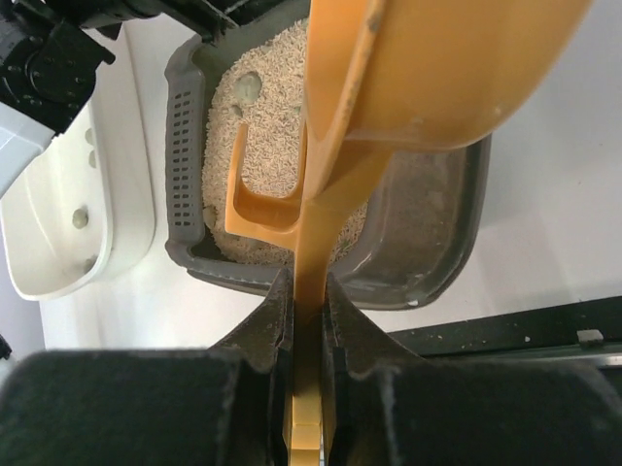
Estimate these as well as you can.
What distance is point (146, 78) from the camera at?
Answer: ~55.4 cm
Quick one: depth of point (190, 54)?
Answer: ~39.8 cm
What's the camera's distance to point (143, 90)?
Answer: ~55.8 cm
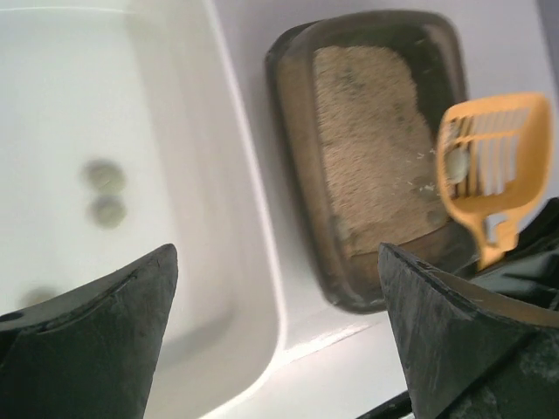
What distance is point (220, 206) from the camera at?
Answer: ~41.0 cm
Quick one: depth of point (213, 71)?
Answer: ~35.6 cm
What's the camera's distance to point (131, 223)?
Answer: ~37.9 cm
